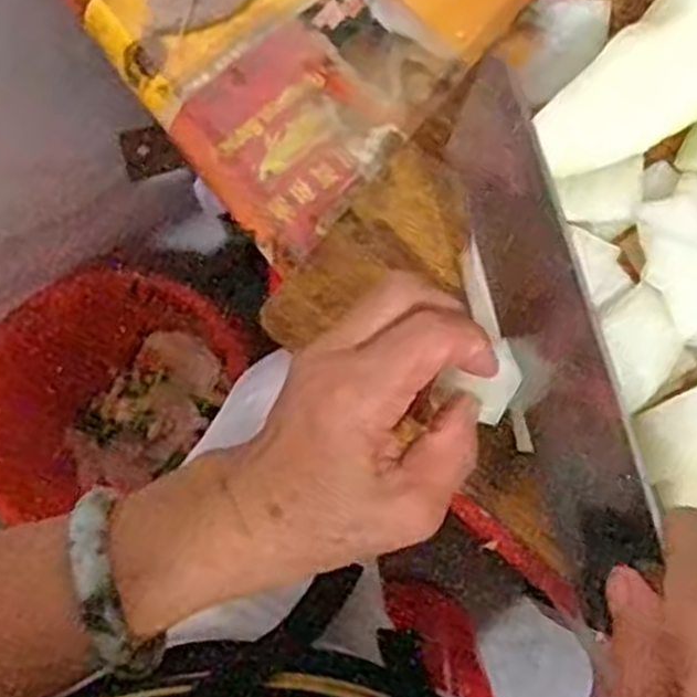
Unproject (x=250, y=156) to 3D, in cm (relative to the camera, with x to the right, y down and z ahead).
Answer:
(-4.9, -9.7, 45.7)

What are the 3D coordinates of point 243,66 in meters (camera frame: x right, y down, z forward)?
(-0.053, -0.144, 0.466)

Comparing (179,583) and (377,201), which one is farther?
(377,201)

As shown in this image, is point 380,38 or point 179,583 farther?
point 380,38

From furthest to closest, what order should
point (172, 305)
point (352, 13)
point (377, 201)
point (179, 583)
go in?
point (172, 305)
point (352, 13)
point (377, 201)
point (179, 583)

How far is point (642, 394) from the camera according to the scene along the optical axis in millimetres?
378

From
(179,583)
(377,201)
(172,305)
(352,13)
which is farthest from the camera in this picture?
(172,305)

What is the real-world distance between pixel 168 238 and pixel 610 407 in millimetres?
673

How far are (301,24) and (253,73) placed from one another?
3.6cm

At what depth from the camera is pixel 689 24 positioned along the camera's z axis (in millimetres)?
382

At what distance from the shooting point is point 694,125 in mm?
402

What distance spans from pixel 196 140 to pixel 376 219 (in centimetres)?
10.9

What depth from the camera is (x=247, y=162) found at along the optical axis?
45.7cm

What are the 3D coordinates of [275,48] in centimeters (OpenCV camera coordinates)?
(-3.6, -15.5, 46.7)

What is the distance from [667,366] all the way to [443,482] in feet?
0.424

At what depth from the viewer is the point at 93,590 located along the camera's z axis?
1.037ft

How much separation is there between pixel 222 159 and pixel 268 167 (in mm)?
25

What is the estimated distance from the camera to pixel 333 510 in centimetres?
31.8

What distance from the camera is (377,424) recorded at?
312 mm

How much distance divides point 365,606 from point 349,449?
0.237 metres

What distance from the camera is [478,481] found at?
1.338 ft

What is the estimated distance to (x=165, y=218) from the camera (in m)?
0.946
